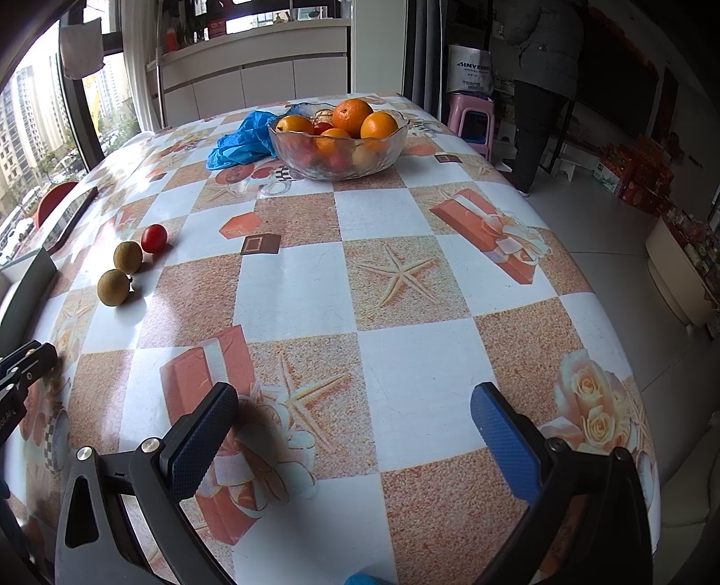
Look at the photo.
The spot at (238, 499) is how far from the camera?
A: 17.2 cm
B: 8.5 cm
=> B
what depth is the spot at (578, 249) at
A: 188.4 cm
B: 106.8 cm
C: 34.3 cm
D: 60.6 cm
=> B
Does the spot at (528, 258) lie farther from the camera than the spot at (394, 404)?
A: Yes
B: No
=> A
